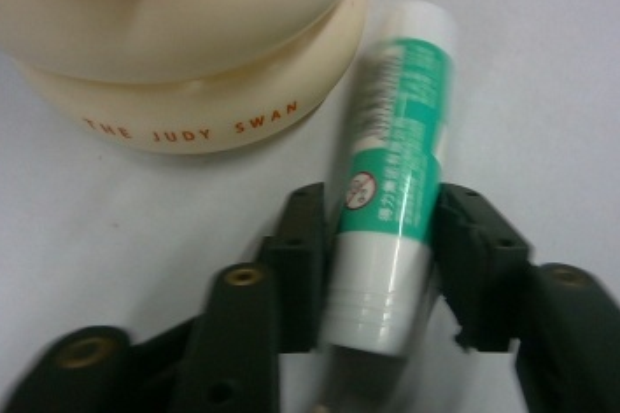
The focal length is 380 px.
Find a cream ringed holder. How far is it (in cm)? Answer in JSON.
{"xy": [177, 72], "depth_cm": 7.2}
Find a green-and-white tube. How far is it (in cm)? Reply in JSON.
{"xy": [393, 184], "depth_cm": 9.4}
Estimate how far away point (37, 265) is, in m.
0.103
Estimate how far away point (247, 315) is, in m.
0.060
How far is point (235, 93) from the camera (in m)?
0.088
